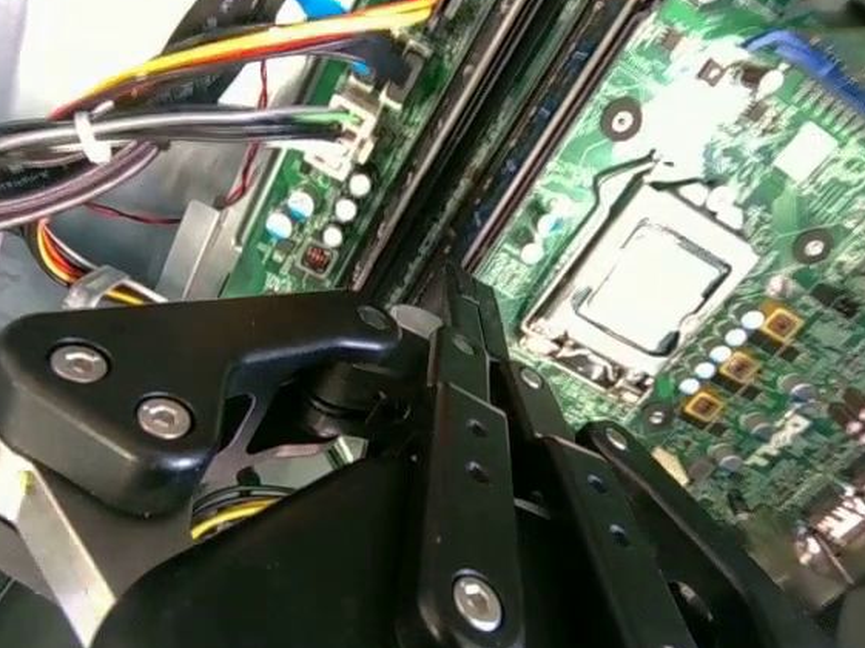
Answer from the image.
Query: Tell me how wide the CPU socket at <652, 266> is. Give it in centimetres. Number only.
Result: 6.5
